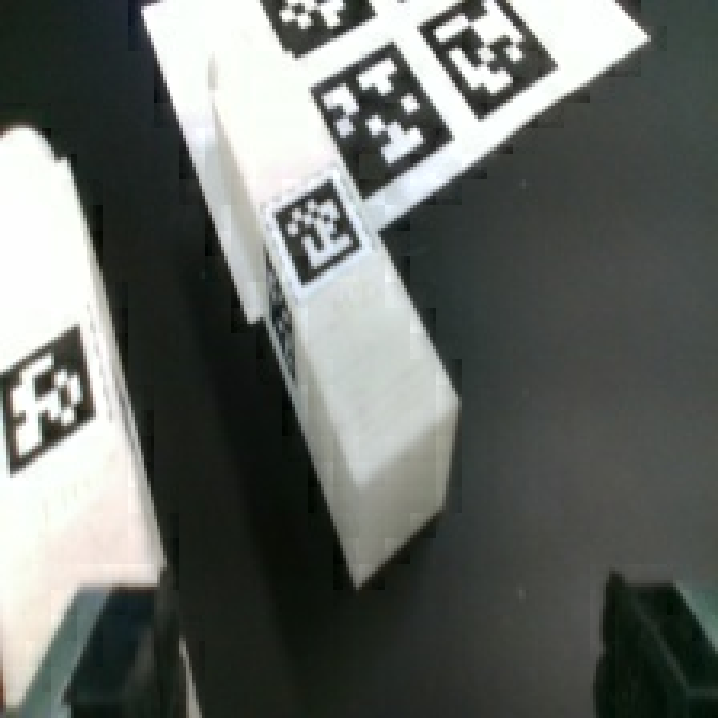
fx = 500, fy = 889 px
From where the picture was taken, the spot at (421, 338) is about five inches away.
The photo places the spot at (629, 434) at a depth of six inches.
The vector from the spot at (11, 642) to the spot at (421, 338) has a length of four inches.
